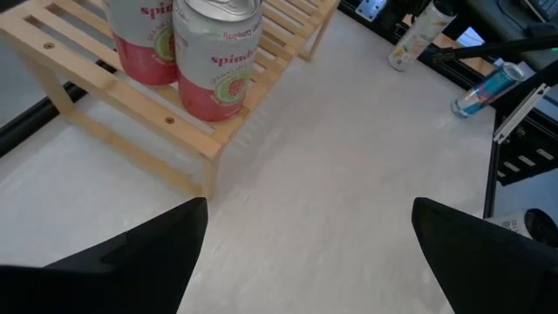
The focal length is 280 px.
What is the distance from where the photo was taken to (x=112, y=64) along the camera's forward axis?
0.287m

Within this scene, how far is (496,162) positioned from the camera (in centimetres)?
63.0

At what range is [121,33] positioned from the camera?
8.78 inches

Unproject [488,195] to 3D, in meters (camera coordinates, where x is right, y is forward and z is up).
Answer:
(0.430, 0.580, -0.074)

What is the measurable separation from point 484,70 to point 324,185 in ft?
1.974

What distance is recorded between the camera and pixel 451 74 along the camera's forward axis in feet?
2.313

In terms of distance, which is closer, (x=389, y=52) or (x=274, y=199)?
(x=274, y=199)

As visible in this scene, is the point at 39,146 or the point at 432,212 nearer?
the point at 432,212

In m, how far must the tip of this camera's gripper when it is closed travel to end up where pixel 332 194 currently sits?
0.383

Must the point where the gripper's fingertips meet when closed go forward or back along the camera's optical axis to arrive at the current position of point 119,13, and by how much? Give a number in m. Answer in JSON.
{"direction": "forward", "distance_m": 0.098}

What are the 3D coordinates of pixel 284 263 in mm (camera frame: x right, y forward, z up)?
(5, 413, -152)

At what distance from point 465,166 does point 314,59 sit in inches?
15.55

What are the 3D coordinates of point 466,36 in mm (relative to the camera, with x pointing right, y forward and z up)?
(566, 856, 380)

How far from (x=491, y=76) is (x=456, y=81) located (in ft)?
0.427

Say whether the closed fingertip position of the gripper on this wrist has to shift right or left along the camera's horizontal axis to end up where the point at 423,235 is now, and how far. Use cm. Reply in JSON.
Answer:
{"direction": "right", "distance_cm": 3.9}

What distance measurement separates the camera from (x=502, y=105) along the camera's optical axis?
2.302 ft

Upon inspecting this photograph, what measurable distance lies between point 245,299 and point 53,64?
350mm

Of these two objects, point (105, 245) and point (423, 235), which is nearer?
point (105, 245)

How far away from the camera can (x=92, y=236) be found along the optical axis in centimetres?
36.2

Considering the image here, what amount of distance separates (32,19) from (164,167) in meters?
0.220

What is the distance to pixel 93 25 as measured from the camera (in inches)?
11.70

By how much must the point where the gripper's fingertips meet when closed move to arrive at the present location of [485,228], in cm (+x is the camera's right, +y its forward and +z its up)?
(4.5, -3.4, 0.0)

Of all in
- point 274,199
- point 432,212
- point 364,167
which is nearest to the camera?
point 432,212

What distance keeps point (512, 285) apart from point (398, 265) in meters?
0.444

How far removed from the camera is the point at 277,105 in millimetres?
532

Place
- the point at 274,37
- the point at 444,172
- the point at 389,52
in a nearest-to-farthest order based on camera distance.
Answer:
1. the point at 274,37
2. the point at 444,172
3. the point at 389,52

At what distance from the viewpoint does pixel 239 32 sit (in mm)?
196
